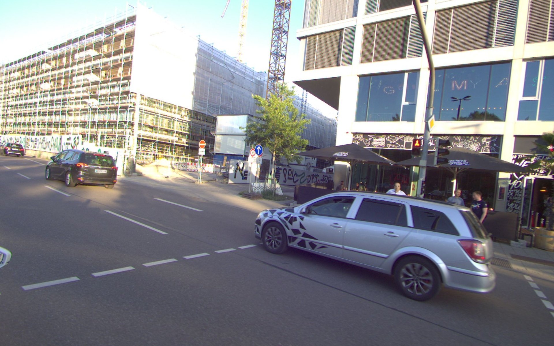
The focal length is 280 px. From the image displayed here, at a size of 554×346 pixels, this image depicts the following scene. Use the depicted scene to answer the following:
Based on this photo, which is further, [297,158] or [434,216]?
[297,158]

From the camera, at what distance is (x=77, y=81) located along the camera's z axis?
173 feet

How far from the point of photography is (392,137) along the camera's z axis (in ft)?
58.1

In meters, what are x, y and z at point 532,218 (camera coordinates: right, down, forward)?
(13.53, 1.95, 15.17)

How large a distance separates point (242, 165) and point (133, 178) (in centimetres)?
894

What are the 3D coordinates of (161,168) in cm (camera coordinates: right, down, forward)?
(-1183, -117, 2880)

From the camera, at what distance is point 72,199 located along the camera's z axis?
30.2ft

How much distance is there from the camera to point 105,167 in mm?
12343

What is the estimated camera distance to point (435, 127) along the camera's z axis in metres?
9.17

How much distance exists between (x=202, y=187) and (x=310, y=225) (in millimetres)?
15793

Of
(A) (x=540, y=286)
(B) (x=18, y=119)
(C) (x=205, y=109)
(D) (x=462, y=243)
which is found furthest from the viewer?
(B) (x=18, y=119)

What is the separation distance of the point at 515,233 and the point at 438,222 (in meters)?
8.07

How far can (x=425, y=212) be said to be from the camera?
4.31m

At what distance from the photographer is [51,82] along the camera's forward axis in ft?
195

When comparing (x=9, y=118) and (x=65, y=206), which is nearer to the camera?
(x=65, y=206)

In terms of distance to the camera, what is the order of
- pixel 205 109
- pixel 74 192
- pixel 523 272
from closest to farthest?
1. pixel 523 272
2. pixel 74 192
3. pixel 205 109

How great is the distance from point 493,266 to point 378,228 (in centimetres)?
152

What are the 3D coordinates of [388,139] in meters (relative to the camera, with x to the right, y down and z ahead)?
(6.91, -2.50, 17.83)

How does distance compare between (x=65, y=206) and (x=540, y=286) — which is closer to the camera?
(x=540, y=286)

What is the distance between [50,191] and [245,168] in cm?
1714

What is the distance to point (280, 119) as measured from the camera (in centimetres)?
1614

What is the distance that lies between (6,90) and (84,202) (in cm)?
9080

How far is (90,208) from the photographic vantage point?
8179 mm
